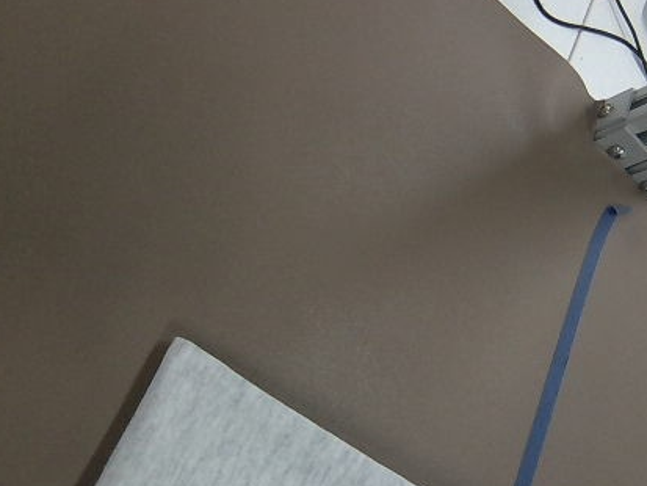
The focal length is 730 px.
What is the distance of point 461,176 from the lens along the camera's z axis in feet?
1.180

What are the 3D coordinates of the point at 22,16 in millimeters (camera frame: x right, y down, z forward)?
(-106, -80, 266)

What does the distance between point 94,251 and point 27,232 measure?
0.87 inches

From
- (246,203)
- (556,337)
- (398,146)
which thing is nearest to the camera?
(246,203)

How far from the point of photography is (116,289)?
0.260m

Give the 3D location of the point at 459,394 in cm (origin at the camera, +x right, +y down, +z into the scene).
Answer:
(6.2, 6.8, 32.6)

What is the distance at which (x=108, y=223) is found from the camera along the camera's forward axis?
264 millimetres

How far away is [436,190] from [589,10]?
1.306ft

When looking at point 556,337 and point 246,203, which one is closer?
point 246,203

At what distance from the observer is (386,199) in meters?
0.331

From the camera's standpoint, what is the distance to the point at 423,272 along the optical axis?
0.332 metres

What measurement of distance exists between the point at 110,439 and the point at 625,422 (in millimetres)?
270

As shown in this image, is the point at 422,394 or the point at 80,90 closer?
the point at 80,90

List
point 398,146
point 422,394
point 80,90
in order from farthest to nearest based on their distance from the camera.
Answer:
1. point 398,146
2. point 422,394
3. point 80,90

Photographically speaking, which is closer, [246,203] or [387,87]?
[246,203]

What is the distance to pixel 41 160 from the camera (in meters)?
0.257

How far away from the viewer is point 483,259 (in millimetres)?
354

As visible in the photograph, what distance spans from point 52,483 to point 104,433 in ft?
0.069

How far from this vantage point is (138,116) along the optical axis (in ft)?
0.916

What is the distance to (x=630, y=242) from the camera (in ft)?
1.378

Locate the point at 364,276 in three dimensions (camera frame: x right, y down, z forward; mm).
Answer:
(18, 15, 315)

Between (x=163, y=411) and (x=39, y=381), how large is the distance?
1.62 inches

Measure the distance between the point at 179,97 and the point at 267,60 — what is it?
0.047 metres
